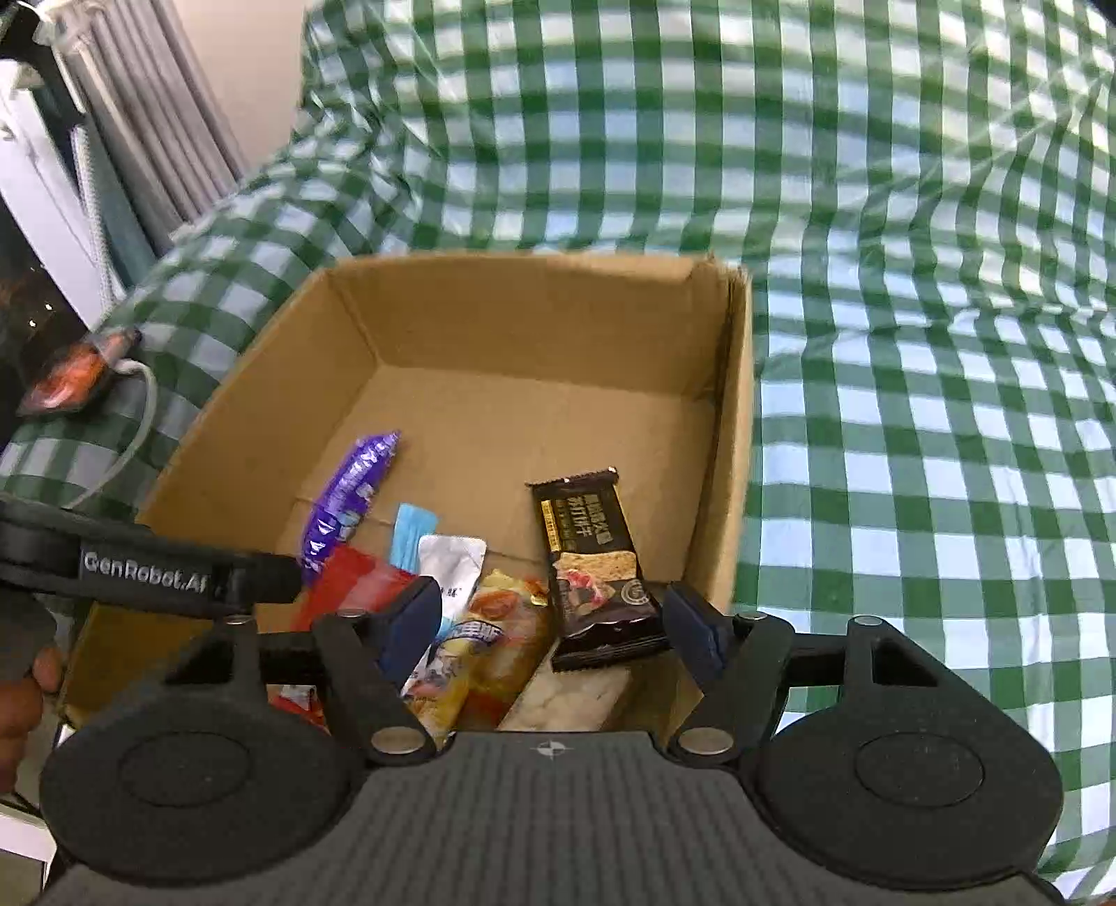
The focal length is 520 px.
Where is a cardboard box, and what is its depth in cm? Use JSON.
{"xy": [513, 369], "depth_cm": 36.1}
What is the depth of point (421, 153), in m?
0.495
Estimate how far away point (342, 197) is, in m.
0.447
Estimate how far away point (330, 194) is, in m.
0.438
